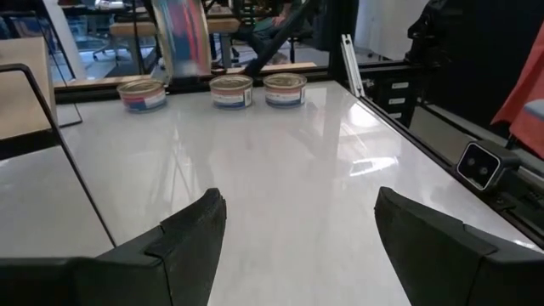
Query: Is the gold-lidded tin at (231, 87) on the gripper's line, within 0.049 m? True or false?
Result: false
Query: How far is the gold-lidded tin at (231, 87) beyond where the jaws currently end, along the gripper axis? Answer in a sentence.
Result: Along where the gripper points, the separation between its tips and the gold-lidded tin at (231, 87) is 42.8 cm.
